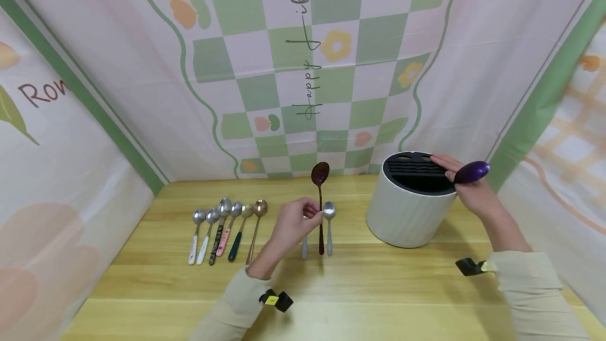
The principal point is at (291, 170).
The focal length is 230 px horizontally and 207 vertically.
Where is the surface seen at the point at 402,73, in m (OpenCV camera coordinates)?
(0.240, -0.233, 0.489)

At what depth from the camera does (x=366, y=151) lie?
2.184ft

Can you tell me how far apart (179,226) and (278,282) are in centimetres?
33.8

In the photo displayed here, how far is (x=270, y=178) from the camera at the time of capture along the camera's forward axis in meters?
0.769

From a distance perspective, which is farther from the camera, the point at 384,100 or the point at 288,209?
the point at 384,100

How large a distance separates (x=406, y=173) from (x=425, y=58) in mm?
275

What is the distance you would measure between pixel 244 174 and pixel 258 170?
0.058 m

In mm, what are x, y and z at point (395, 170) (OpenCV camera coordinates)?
(213, 1, 465)

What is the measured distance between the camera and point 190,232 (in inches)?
24.25

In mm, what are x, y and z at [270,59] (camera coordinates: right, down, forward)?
(-44, -252, 463)

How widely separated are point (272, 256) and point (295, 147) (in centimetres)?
35.6

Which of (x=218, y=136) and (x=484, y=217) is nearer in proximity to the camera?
(x=484, y=217)

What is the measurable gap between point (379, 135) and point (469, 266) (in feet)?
1.235

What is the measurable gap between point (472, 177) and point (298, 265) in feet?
1.295

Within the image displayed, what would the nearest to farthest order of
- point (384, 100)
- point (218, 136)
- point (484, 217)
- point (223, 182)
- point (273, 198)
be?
point (484, 217), point (384, 100), point (218, 136), point (273, 198), point (223, 182)

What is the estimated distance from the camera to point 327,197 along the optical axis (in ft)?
2.137

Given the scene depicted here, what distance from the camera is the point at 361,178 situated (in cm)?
72.7

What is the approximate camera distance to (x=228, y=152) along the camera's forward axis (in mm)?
664

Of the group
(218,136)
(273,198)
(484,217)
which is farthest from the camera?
(273,198)

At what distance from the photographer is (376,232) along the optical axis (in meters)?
0.552

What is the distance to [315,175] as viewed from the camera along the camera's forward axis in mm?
435

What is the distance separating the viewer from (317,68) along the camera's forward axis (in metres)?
0.473

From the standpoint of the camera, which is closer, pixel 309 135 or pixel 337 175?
pixel 309 135
